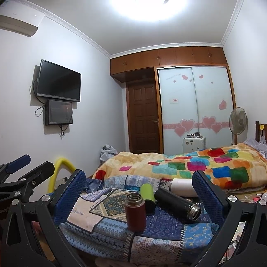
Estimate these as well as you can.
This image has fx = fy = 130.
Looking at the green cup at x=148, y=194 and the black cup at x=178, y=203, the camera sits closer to the black cup.
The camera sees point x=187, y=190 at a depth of 45.7 centimeters.
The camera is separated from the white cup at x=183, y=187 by 47.1 centimeters.
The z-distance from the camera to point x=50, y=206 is 6.6 centimeters.
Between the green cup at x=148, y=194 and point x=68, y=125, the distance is 145.9 centimeters.
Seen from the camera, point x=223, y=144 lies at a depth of 194.2 centimeters.
